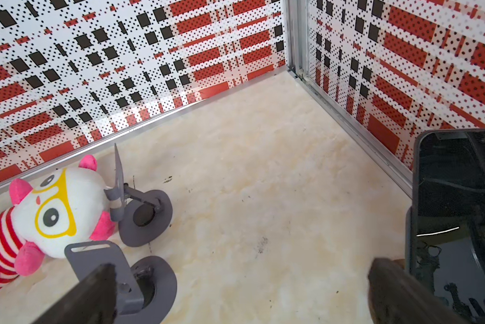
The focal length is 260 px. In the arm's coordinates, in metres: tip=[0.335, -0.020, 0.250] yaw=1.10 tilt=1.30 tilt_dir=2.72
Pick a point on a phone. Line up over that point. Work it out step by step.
Phone: pixel (471, 165)
Where the gripper would land: below the picture
Gap right in the picture: about 0.153 m
Gap up in the picture: about 0.087 m
Picture right, in the arm's axes = (cos(yaw), sin(yaw)) = (cos(1.10), sin(1.10)) = (0.454, 0.891)
Picture up, in the arm's axes = (-sin(yaw), cos(yaw)) = (-0.891, 0.454)
Move = gap right * picture right + gap up * picture up = 0.153 * (0.454, 0.891) + 0.087 * (-0.891, 0.454) = (-0.008, 0.176) m
Goal = tip + move = (0.335, -0.020) + (-0.008, 0.176) = (0.327, 0.156) m
Length of the move = sqrt((-0.008)^2 + 0.176^2) = 0.176 m
Lined up before moving (within 0.02 m)? 0.176 >= 0.02, so no
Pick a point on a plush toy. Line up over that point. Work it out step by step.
Plush toy: pixel (58, 214)
Where the gripper would land: below the picture
Gap right in the picture: about -0.272 m
Gap up in the picture: about 0.151 m
Picture right, in the arm's axes = (cos(yaw), sin(yaw)) = (cos(1.10), sin(1.10)) = (0.454, 0.891)
Picture up, in the arm's axes = (-sin(yaw), cos(yaw)) = (-0.891, 0.454)
Move = gap right * picture right + gap up * picture up = -0.272 * (0.454, 0.891) + 0.151 * (-0.891, 0.454) = (-0.258, -0.174) m
Goal = tip + move = (0.335, -0.020) + (-0.258, -0.174) = (0.077, -0.194) m
Length of the move = sqrt((-0.258)^2 + (-0.174)^2) = 0.311 m
Lined up before moving (within 0.02 m)? 0.311 >= 0.02, so no
